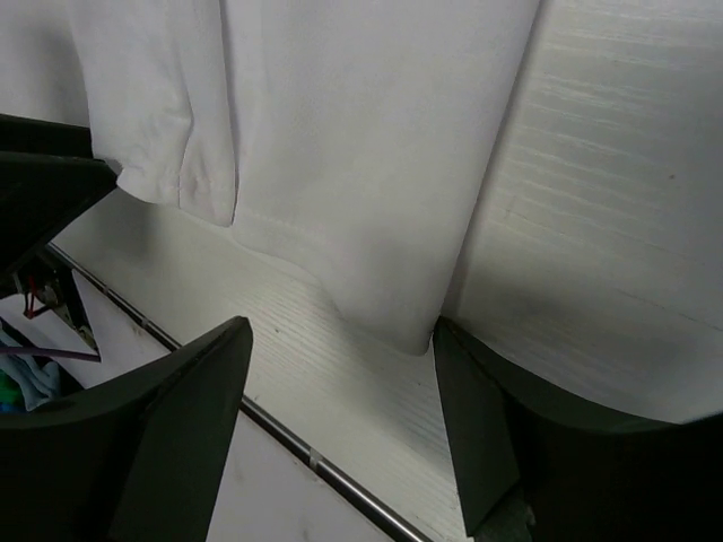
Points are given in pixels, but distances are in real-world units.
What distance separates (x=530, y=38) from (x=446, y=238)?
56 millimetres

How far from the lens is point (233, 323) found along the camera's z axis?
133 millimetres

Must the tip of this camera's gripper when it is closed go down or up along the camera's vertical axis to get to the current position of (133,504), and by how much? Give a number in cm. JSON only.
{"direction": "down", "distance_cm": 2.1}

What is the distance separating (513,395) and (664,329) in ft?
0.170

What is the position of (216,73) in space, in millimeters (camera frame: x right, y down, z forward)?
(-54, -76, 163)

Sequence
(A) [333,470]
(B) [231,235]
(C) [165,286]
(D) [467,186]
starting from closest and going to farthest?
1. (D) [467,186]
2. (B) [231,235]
3. (A) [333,470]
4. (C) [165,286]

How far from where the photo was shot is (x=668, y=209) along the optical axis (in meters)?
0.096

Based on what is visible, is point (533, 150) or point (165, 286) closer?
point (533, 150)

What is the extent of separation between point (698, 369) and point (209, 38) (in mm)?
182

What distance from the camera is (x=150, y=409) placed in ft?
0.253

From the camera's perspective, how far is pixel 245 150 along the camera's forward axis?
0.173 m

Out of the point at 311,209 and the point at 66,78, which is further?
the point at 66,78

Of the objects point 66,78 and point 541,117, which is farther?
point 66,78

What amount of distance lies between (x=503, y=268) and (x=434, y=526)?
0.136 metres

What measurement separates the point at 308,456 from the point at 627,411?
0.169 meters

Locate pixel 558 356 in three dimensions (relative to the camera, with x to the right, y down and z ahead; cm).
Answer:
(5.7, 2.3, 12.7)

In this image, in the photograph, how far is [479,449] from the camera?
0.095 metres

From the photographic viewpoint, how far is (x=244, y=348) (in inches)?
5.49

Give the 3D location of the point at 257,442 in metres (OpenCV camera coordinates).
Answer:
(-0.064, 0.101, 0.270)

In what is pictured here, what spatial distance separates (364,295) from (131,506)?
10.4 cm

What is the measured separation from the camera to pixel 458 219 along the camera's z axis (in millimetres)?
128

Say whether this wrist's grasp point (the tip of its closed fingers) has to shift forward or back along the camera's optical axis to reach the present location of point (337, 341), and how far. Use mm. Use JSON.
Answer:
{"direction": "forward", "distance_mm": 37}

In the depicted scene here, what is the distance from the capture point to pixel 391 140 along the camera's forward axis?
0.430 feet

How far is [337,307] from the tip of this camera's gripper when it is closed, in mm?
25

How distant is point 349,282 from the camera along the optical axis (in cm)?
16.5

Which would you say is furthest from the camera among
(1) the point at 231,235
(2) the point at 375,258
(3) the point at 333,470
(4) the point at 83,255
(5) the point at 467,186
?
(4) the point at 83,255

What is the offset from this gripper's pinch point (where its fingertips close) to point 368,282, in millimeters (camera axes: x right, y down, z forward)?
(9, -15, 10)
